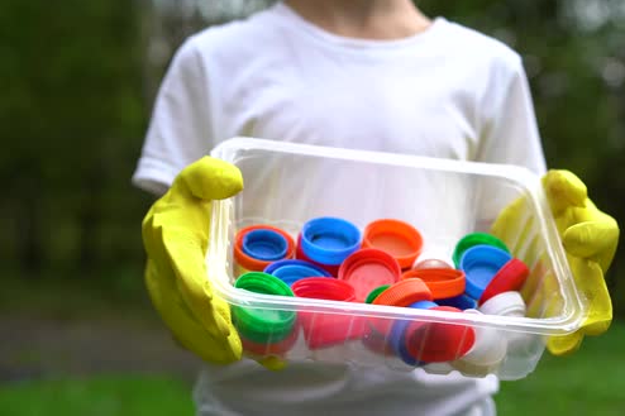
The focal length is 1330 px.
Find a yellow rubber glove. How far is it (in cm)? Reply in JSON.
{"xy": [189, 261], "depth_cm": 75.4}
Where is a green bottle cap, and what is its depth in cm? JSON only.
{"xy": [263, 316], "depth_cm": 74.3}
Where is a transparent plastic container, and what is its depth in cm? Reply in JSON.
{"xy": [411, 202], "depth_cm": 89.7}
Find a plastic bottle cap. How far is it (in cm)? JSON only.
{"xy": [325, 321], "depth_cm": 74.3}
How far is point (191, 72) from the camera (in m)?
0.916
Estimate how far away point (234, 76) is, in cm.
90.9
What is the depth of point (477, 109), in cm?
92.5
